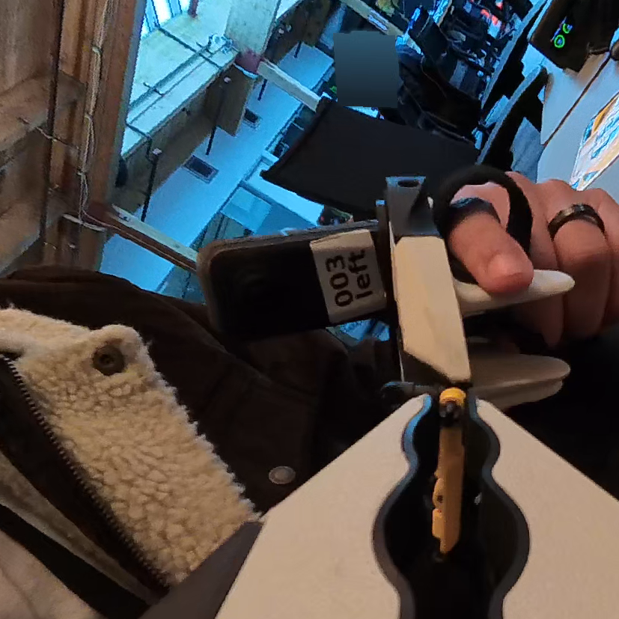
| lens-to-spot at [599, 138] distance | 56.0 centimeters |
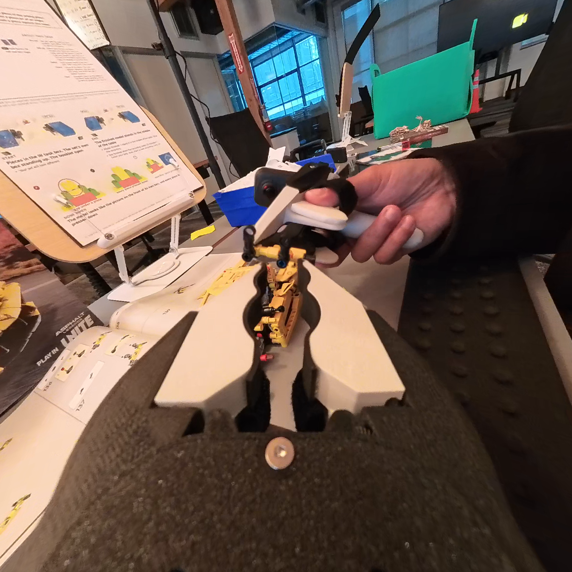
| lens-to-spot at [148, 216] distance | 44.3 centimeters |
